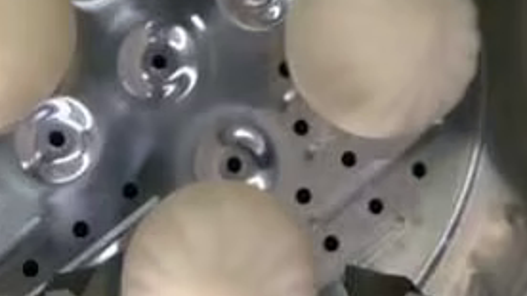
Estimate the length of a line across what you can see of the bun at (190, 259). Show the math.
Real size ≈ 6.7 cm
Endpoints: (125, 259), (312, 259)
Size in the image = 312 - 125 = 187 px
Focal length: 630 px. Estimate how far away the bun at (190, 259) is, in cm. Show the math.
Depth = focal length * real size / size in the image = 630 * 6.7 / 187 = 22.6 cm
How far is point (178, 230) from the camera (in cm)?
22.0
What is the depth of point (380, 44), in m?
0.216
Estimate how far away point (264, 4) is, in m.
0.258
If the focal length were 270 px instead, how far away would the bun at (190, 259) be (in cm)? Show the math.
Depth = focal length * real size / size in the image = 270 * 6.7 / 187 = 9.7 cm
